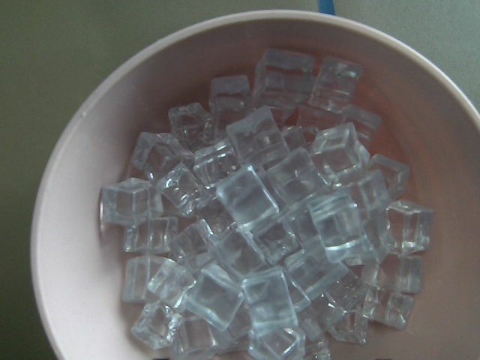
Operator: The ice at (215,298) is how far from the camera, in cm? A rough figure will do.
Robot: 18 cm.
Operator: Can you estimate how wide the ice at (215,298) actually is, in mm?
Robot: 25 mm.
